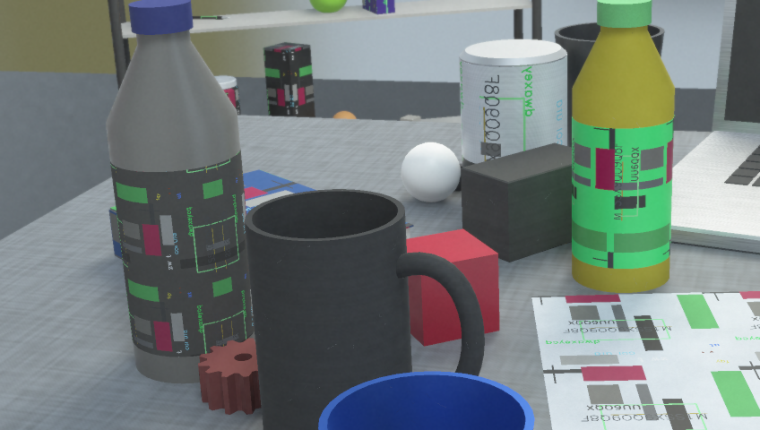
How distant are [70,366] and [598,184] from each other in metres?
0.307

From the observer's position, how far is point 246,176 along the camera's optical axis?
0.856 metres

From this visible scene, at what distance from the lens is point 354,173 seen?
0.967m

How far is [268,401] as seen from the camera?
54.3 cm

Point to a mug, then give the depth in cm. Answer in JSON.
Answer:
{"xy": [339, 299], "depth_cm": 51.0}

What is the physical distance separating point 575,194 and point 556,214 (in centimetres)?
6.6

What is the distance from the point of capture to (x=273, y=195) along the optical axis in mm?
811

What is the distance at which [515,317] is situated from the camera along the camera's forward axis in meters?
0.687

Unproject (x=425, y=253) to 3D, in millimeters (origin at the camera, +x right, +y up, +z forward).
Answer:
(19, -16, 521)

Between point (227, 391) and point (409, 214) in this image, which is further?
point (409, 214)

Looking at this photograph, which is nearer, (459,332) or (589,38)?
(459,332)

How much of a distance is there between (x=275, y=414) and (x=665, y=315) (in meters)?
0.248

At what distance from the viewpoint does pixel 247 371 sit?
59.2cm

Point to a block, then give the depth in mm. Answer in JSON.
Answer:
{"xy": [520, 201], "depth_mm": 759}

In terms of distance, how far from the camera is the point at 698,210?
2.644ft

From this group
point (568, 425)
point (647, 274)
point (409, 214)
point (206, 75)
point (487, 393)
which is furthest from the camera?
point (409, 214)

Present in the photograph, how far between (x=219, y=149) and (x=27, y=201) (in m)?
3.637

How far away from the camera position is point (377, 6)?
2.494 meters

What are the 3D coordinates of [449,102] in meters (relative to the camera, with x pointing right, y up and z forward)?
(0.287, 0.464, 5.084)
